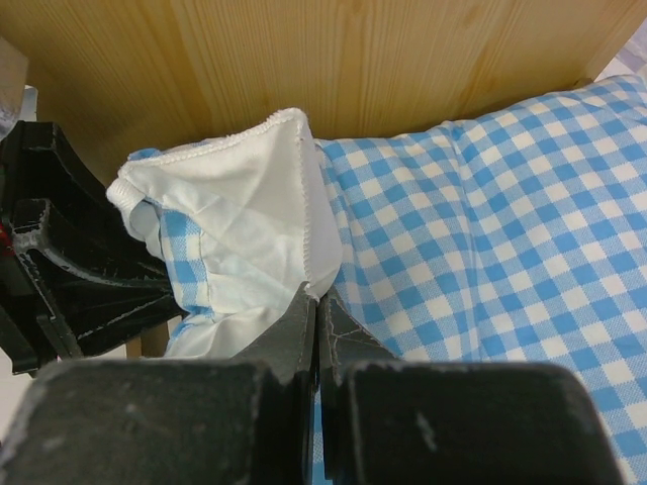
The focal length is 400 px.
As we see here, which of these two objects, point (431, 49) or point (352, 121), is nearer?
point (431, 49)

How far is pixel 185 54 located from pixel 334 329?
155mm

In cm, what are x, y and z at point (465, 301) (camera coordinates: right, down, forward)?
(7.4, 3.0, 20.5)

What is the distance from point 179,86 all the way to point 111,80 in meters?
0.031

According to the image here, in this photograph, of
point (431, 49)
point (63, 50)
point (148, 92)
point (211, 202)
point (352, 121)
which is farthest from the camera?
point (352, 121)

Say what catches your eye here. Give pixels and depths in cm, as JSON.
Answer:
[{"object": "headboard", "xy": [353, 61], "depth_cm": 21.7}]

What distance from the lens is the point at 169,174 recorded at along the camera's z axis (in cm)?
13.4

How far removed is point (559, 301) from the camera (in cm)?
20.9

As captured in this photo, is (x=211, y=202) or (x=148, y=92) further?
(x=148, y=92)

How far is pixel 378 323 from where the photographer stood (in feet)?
0.619

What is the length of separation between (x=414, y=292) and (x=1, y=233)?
17.3 centimetres

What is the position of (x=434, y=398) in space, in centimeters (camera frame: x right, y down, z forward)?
(0.9, 1.2, 3.1)

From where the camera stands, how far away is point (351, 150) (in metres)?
0.232

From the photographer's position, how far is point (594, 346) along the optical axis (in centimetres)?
19.7

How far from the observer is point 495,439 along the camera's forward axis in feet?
0.096

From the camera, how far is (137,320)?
0.210 m

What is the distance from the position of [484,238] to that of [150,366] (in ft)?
0.742

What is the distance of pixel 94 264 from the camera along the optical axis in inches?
6.51
